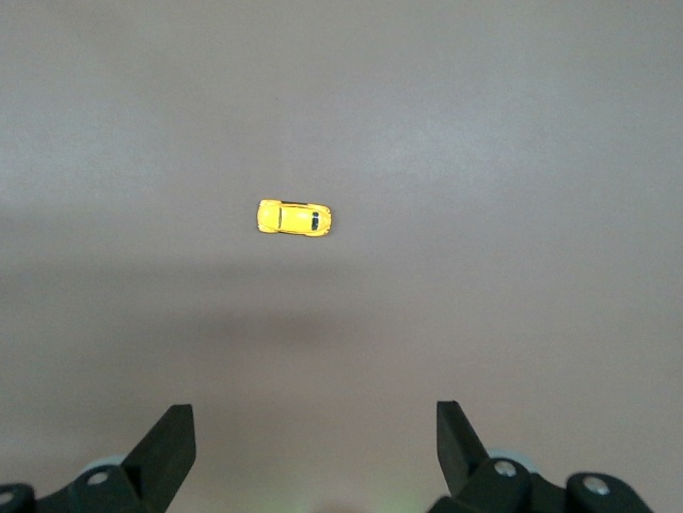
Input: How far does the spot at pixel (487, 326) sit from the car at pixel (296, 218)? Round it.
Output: 33 cm
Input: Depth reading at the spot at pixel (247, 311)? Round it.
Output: 64 cm
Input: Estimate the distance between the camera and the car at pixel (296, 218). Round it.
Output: 59 cm
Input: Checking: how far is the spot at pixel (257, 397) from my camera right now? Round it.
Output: 66 cm
